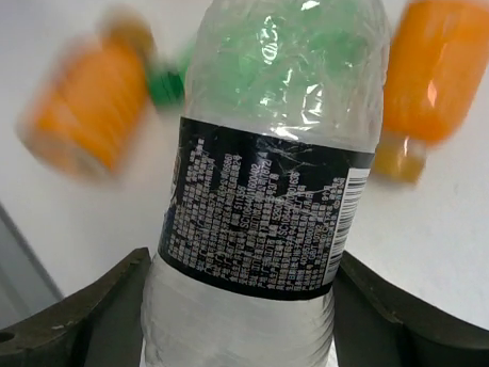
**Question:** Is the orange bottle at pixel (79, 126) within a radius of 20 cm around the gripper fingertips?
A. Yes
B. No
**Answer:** A

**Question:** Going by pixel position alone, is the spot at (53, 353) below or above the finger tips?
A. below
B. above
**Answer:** A

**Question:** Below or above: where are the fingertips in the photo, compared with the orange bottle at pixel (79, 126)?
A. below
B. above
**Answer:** A

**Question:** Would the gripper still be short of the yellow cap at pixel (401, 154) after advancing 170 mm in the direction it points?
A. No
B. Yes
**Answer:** A

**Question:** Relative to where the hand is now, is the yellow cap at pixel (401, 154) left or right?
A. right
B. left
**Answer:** A

